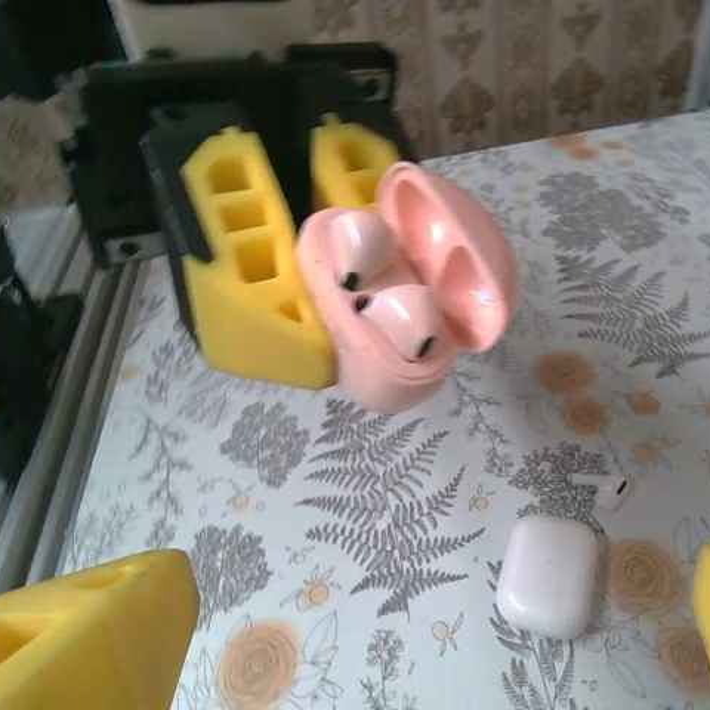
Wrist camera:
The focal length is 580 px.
Please estimate how far the white earbud at pixel (x=613, y=487) lies ahead of the gripper tips along its pointing axis. (in centimetres)

18.4 cm

Work out how far left or right the white earbud at pixel (x=613, y=487) is from the claw. (in centimetres)

Right: 9.6 cm

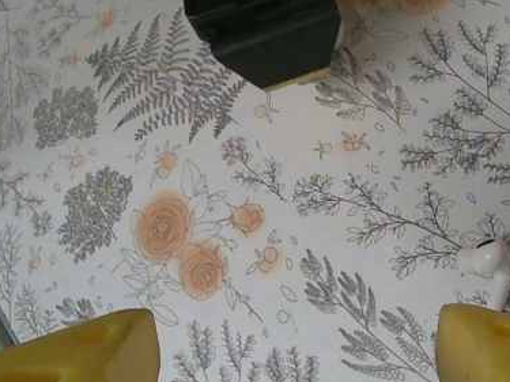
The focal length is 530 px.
Please estimate how far the earbud lies ahead of the gripper tips along its pointing axis. (in centimetres)

10.7 cm

Work out how far left or right the earbud is from the claw. (in centimetres)

Right: 8.2 cm

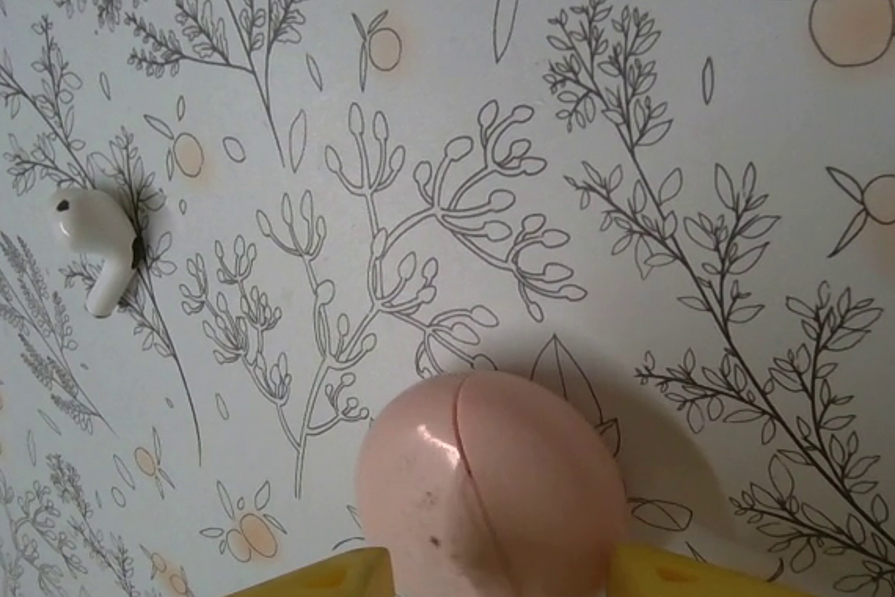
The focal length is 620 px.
Please estimate how far the earbud lies ahead of the gripper tips along its pointing axis. (in centimetres)

6.3 cm

Work out how far left or right the earbud is from the claw. (in centimetres)

Left: 8.9 cm

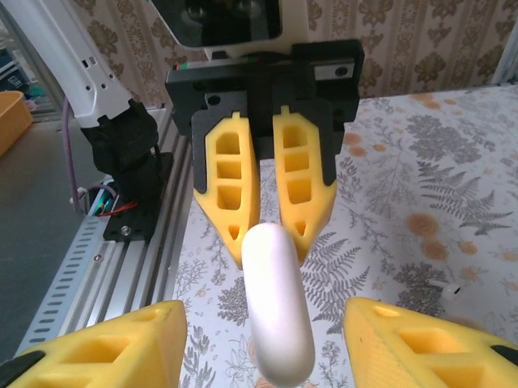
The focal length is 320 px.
Please estimate how far the earbud lies ahead of the gripper tips along its pointing axis. (in centimetres)

18.2 cm

Work out how far left or right the earbud is from the claw. (in centimetres)

Right: 19.8 cm

